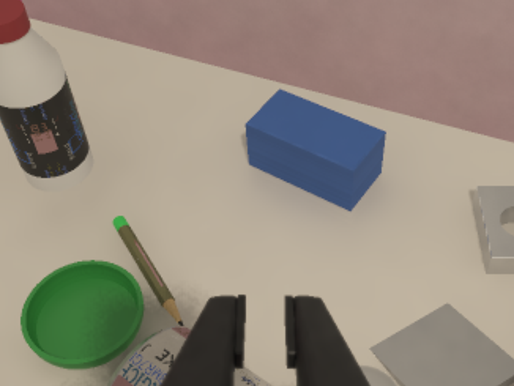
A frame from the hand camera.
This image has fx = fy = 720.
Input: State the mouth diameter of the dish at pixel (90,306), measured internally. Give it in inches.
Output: Around 2.8 inches
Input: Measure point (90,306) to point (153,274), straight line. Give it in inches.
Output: Around 1.8 inches
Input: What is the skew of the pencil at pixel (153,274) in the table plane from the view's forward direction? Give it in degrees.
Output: Around 27 degrees
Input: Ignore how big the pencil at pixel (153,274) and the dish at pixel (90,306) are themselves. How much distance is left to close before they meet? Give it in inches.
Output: Around 0.3 inches
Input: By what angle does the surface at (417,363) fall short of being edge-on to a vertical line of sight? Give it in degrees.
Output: Around 79 degrees
